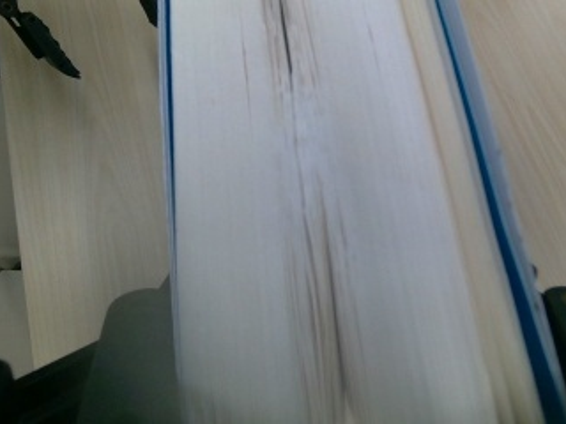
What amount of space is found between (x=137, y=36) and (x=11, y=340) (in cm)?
28.4

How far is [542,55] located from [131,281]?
1.282 feet

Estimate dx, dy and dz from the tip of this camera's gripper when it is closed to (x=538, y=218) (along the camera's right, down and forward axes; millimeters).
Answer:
(185, -2, 177)

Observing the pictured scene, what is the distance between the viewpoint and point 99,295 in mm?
286

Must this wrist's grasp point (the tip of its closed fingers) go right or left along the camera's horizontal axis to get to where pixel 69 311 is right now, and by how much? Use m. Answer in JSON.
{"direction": "left", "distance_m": 0.167}

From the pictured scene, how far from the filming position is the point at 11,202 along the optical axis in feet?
1.28

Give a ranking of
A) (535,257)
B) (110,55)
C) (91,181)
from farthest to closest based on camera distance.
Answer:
(110,55) > (91,181) > (535,257)

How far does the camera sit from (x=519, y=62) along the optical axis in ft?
1.07

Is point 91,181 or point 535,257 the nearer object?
point 535,257

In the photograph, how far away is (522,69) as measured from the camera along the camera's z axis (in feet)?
1.06

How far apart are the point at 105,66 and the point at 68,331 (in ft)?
0.71

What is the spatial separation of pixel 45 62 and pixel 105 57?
5.1 cm

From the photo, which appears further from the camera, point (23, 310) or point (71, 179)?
point (23, 310)

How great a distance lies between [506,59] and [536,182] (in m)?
0.12

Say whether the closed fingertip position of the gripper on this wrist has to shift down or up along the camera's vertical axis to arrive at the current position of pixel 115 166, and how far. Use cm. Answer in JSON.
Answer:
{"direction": "up", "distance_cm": 4.2}

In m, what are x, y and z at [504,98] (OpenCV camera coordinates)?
(0.189, -0.097, 0.317)

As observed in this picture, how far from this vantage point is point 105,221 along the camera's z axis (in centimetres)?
30.0

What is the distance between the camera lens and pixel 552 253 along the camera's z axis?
282 mm

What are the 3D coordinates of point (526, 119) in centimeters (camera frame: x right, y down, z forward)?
(20.4, -7.8, 31.1)

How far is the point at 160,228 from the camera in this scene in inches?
11.71

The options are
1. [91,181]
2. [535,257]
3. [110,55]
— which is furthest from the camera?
[110,55]

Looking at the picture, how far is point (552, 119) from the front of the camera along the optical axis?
31.1 centimetres

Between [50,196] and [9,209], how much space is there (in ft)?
0.42

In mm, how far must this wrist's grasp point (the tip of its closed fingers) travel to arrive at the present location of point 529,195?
258

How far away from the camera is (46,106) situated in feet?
1.07

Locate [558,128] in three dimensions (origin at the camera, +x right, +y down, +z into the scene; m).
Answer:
(0.229, -0.070, 0.308)
